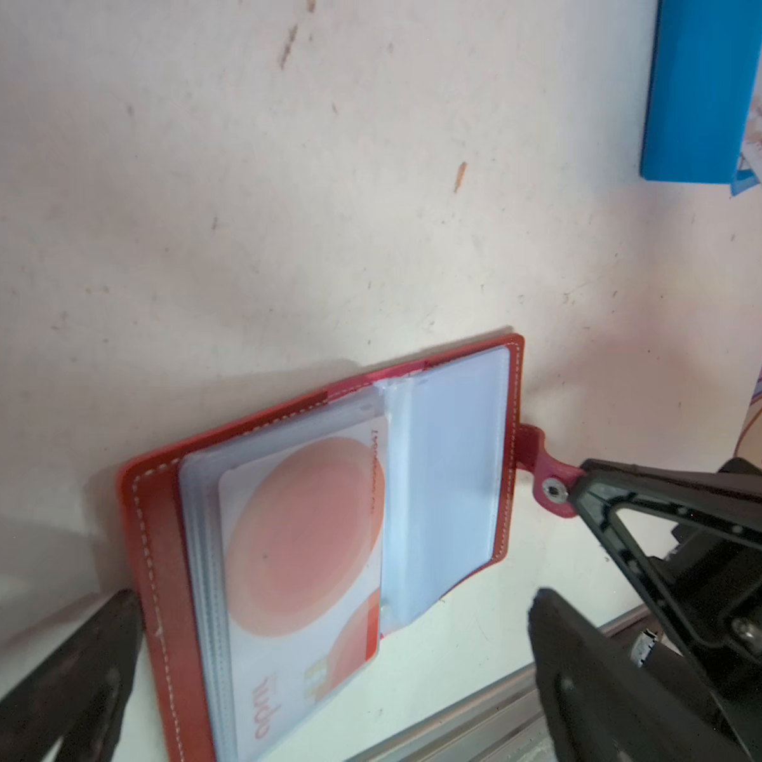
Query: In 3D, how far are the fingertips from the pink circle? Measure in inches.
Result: 1.1 inches
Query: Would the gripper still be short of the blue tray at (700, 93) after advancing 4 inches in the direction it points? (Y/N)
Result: Y
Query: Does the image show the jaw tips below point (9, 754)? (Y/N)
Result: N
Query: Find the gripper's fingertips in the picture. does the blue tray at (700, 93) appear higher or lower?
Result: higher
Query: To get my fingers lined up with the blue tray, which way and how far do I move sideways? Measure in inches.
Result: right: 6.5 inches
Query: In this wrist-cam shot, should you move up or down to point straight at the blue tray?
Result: up
